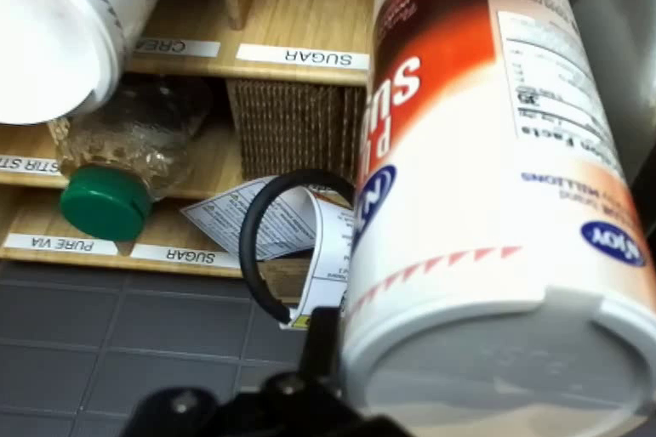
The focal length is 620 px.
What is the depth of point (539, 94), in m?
0.15
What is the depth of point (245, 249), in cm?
31.0
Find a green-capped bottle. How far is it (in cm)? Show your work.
Pixel: (105, 204)
Endpoints: (130, 78), (130, 241)
Span in pixels = 241 - 78 = 163 px
Physical span ~ 8.8 cm
Depth = focal length * physical span / span in pixels = 620 * 8.8 / 163 = 33.5 cm
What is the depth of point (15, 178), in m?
0.38
